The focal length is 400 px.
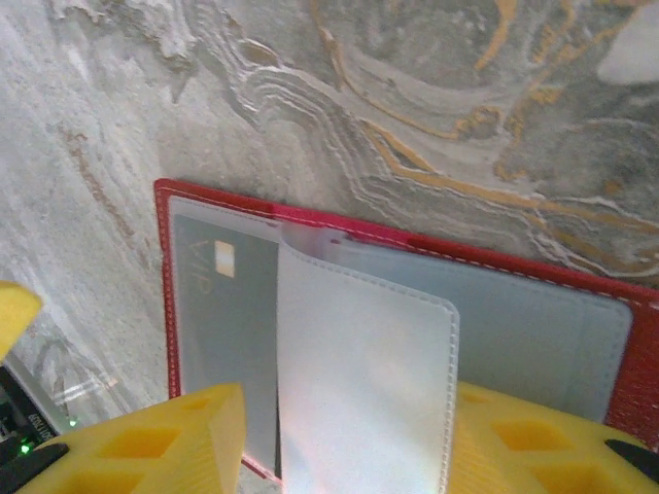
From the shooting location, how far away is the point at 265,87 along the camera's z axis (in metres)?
0.114

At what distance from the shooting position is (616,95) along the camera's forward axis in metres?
0.069

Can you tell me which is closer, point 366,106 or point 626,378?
point 626,378

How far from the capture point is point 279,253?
4.42 inches

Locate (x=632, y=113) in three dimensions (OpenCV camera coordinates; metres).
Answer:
(0.052, -0.023, 0.068)

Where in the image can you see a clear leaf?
(366, 391)

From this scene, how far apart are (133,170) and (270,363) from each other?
0.098 metres

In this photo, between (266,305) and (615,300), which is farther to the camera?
(266,305)

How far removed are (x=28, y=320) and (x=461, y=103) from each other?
15.3 cm

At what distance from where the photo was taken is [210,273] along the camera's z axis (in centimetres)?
14.2

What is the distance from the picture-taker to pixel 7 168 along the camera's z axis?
24.5cm

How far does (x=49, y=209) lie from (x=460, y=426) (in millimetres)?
241

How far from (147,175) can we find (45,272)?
146 mm

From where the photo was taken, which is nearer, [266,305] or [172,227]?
[266,305]

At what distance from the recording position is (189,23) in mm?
126

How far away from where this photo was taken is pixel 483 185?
0.086 meters

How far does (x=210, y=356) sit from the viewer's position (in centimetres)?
15.4

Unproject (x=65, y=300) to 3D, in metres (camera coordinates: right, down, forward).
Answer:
(-0.160, 0.032, 0.241)
